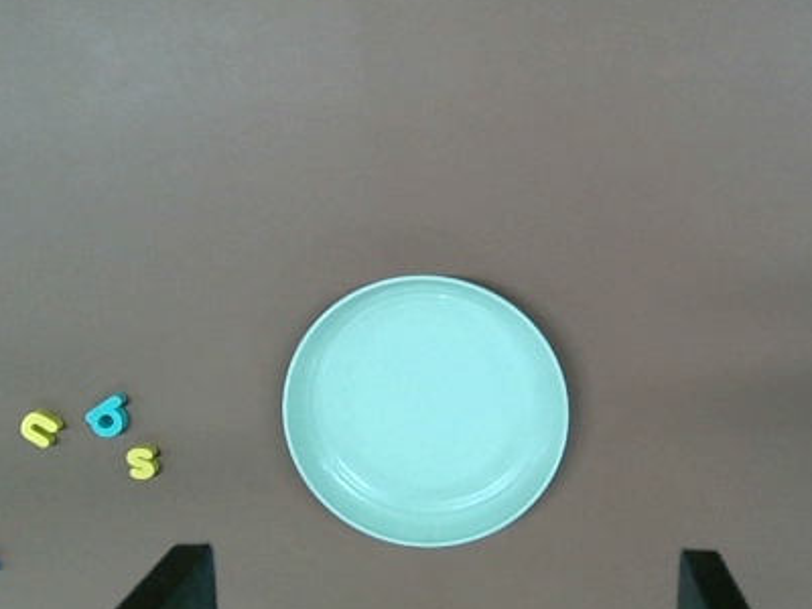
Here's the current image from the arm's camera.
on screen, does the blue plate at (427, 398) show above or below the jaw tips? The blue plate at (427, 398) appears above the jaw tips in the photo.
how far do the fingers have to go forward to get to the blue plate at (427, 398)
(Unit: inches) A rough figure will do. 16 in or so.
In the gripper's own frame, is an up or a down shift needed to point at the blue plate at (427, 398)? In the gripper's frame, pointing straight at the blue plate at (427, 398) requires the gripper to move down.
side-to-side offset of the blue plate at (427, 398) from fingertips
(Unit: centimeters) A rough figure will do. Roughly 4 cm left for the blue plate at (427, 398).
